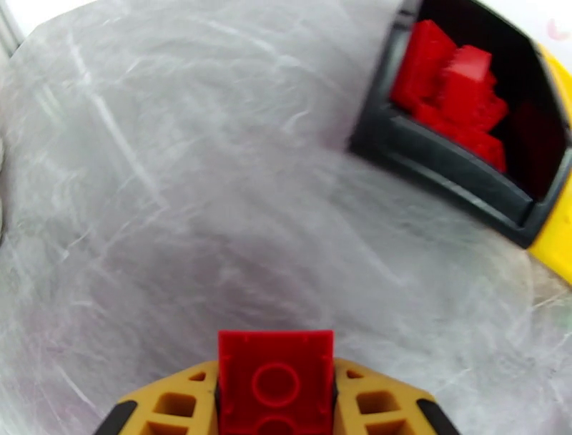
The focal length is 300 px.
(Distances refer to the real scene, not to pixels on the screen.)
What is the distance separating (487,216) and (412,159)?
51mm

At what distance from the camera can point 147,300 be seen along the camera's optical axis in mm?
134

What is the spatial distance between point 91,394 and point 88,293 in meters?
0.06

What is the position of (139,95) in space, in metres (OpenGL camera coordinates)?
(-0.096, 0.090, -0.180)

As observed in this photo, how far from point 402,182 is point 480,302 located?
0.09 meters

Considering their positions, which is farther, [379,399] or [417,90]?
[417,90]

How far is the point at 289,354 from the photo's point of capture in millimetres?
72

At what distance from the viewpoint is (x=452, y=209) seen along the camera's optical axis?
0.16m

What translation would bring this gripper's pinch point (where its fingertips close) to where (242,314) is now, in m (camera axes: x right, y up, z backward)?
(-0.018, 0.007, -0.043)

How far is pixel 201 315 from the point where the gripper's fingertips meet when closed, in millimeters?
57

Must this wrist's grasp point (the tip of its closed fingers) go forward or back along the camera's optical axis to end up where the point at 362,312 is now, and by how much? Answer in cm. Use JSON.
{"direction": "forward", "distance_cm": 4.5}

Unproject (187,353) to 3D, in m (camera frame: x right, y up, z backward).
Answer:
(-0.041, -0.060, -0.126)

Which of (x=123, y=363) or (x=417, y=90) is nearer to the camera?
(x=123, y=363)

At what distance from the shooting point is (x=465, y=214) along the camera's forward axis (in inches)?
6.11

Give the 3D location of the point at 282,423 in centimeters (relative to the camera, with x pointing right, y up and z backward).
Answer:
(0.1, -5.2, -6.6)

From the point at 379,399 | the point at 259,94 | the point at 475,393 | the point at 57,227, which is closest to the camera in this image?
the point at 379,399

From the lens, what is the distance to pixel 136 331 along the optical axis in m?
0.13

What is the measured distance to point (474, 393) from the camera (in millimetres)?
118

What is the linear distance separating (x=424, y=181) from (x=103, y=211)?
0.558 ft

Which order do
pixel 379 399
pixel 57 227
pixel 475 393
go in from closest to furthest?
pixel 379 399, pixel 475 393, pixel 57 227

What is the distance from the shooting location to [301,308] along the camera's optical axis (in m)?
0.14

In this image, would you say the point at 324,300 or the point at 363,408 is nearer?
the point at 363,408

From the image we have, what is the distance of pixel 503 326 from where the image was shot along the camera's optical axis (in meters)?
0.13

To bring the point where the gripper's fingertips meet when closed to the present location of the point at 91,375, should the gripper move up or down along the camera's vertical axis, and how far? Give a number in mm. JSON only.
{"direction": "down", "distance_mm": 30}

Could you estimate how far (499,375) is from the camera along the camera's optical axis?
0.12 meters

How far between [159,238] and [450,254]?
15.7cm

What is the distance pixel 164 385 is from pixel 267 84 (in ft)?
0.59
